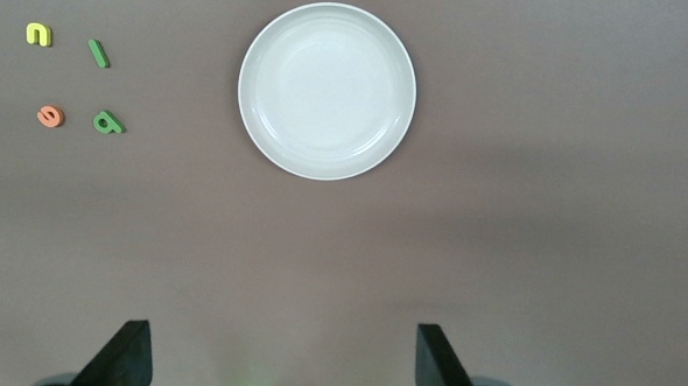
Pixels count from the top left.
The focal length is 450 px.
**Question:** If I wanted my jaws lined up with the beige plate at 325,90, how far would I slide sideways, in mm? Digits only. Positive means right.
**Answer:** 24

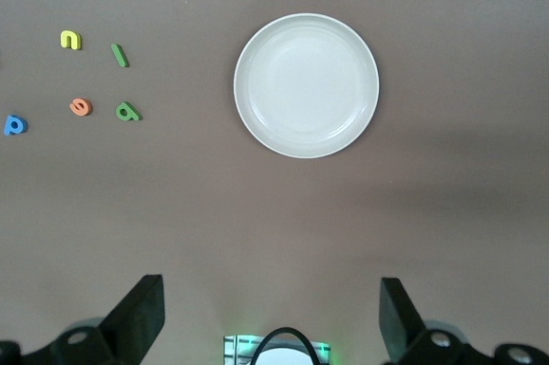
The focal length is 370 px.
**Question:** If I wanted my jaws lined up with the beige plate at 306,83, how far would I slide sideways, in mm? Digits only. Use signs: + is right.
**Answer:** 24

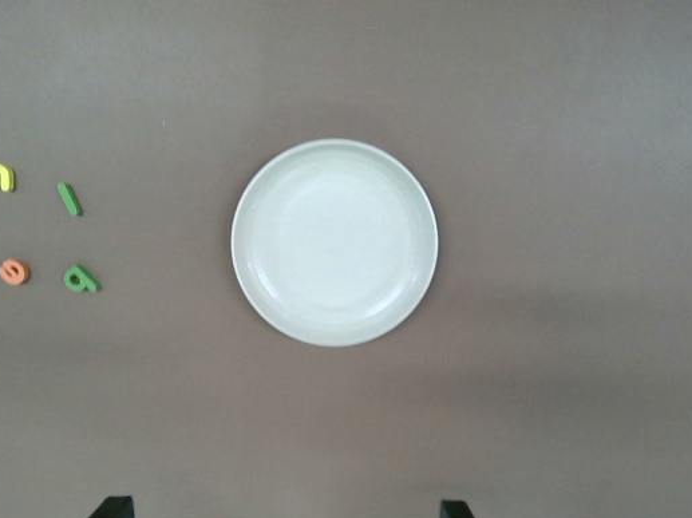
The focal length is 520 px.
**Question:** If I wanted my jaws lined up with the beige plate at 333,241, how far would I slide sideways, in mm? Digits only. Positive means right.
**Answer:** 22

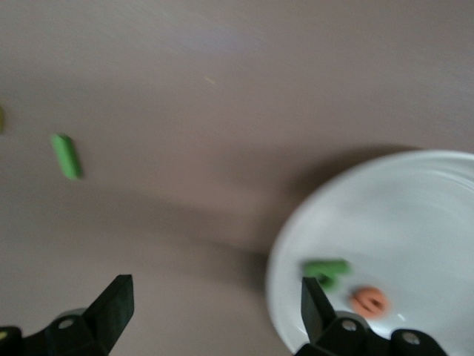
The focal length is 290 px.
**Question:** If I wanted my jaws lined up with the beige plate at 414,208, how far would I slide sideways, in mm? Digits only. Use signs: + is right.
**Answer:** 134

